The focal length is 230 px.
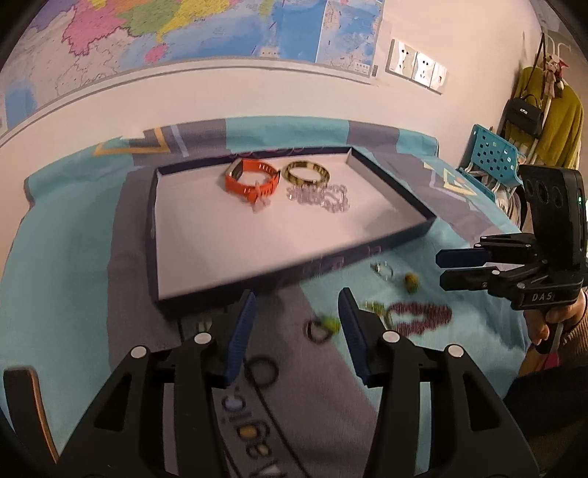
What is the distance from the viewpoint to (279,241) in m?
0.21

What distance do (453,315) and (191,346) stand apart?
0.738ft

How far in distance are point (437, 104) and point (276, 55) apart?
50.3 cm

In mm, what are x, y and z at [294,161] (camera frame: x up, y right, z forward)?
(109, -1, 312)

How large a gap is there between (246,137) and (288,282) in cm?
29.1

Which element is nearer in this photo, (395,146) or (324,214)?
(324,214)

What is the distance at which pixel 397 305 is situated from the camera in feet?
0.59

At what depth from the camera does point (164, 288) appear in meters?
0.16

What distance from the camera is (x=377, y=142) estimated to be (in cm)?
48.2

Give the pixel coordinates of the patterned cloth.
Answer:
[66, 294]

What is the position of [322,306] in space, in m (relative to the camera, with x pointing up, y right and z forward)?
(-0.054, 0.021, 0.173)

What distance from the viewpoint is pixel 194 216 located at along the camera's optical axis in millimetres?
217

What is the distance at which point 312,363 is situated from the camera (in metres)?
0.14

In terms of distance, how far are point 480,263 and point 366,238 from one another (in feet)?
0.42

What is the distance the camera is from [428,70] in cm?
39.1

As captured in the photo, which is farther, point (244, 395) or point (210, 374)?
point (244, 395)

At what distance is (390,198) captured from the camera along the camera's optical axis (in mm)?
296

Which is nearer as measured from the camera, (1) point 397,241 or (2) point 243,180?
(1) point 397,241
